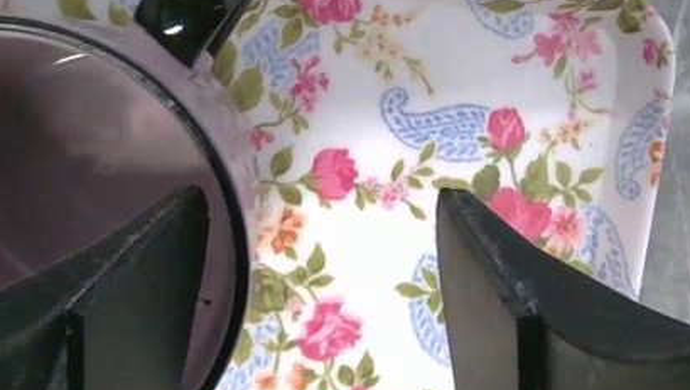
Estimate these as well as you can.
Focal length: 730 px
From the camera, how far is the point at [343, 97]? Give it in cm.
about 21.6 centimetres
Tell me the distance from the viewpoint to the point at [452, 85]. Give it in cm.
about 21.7 centimetres
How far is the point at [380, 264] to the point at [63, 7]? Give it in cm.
about 12.0 centimetres
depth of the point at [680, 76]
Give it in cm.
about 22.5 centimetres
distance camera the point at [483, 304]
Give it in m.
about 0.091 metres
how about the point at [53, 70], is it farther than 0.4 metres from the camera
no
